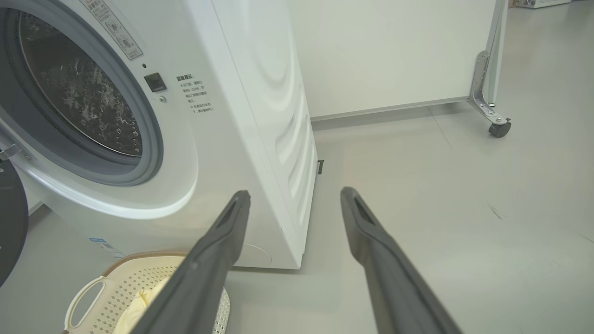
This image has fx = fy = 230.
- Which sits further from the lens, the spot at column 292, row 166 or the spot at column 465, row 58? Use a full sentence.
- Measured from the camera, the farther of the spot at column 465, row 58 and the spot at column 292, row 166 is the spot at column 465, row 58.
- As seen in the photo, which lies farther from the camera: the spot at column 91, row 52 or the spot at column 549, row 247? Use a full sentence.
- Seen from the camera, of the spot at column 91, row 52 and the spot at column 549, row 247 the further one is the spot at column 549, row 247.
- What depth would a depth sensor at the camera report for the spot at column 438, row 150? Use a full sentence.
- The spot at column 438, row 150 is at a depth of 28.6 in.
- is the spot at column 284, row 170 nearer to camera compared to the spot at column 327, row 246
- Yep
